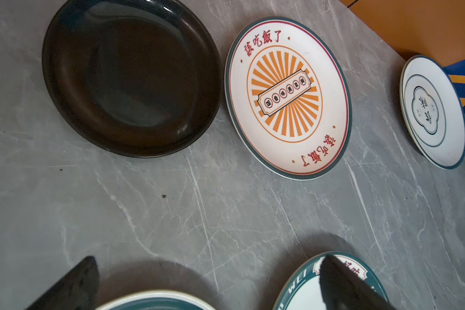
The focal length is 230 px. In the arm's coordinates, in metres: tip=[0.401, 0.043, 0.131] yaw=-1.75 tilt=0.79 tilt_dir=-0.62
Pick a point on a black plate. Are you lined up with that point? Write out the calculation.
Black plate: at (132, 68)
Spot straight below the gripper: (159, 230)
Gap right in the image ≈ -0.033 m
Gap up in the image ≈ 0.130 m
Image right, in the arm's axes = (cos(yaw), sin(yaw)) = (cos(-1.75), sin(-1.75)) = (-0.178, -0.984)
Image up, in the arm's axes = (-sin(yaw), cos(yaw)) = (0.984, -0.178)
Move = gap right * image right + gap up * image up = -0.033 * (-0.178, -0.984) + 0.130 * (0.984, -0.178) = (0.134, 0.009) m
New position = tip + move = (0.401, 0.043) + (0.134, 0.009) = (0.535, 0.052) m
Distance to move = sqrt(0.134^2 + 0.009^2) = 0.134 m
Lined up (within 0.02 m)? 0.134 >= 0.02, so no
